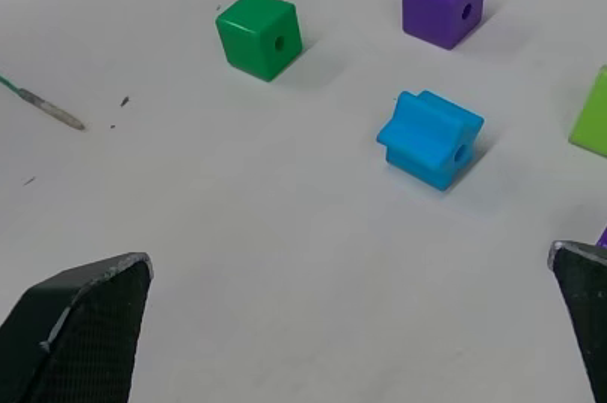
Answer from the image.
If a person looks straight into the lens, is the small cube at 257,27 on their right side relative to the blue block at 426,138?
yes
If the camera pans steadily, which direction, right or left, keeps the blue block at 426,138 in view the longest?
right
